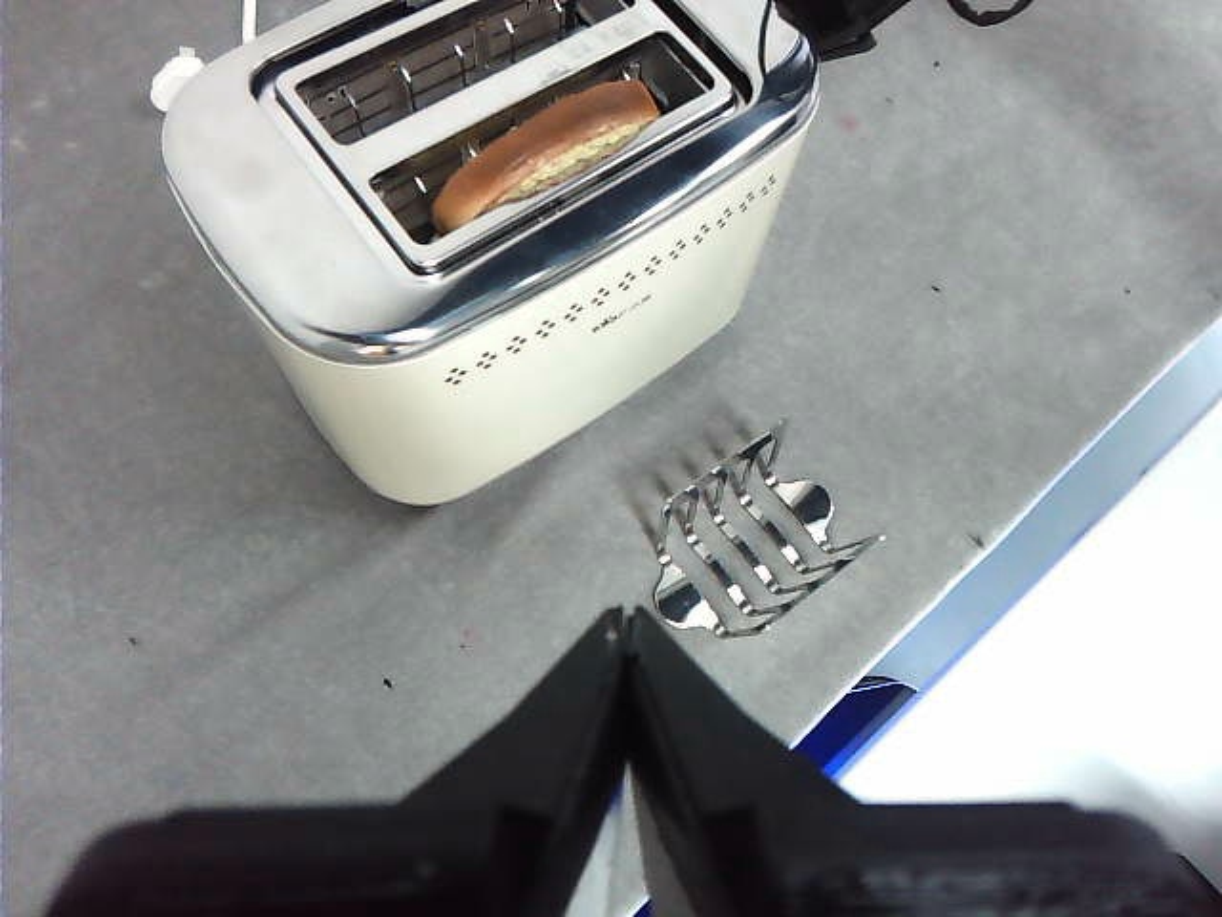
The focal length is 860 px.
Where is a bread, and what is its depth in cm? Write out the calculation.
Position in the image: (587, 125)
Opposite edges: (432, 213), (648, 91)
Apparent span = sqrt((648 - 432)**2 + (213 - 91)**2) = 248 px
Actual span ~ 9.7 cm
Distance = focal length * actual span / apparent span = 860 * 9.7 / 248 = 33.6 cm
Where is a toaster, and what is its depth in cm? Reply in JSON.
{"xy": [443, 358], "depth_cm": 30.8}
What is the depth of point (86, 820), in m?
0.394
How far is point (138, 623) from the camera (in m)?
0.428
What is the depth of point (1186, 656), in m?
0.462
